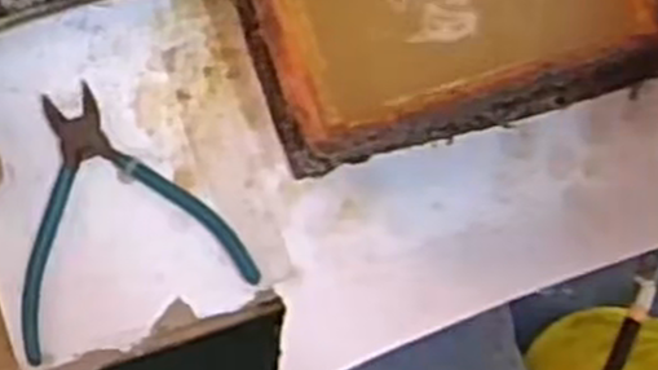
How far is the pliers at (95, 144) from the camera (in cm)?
56.4
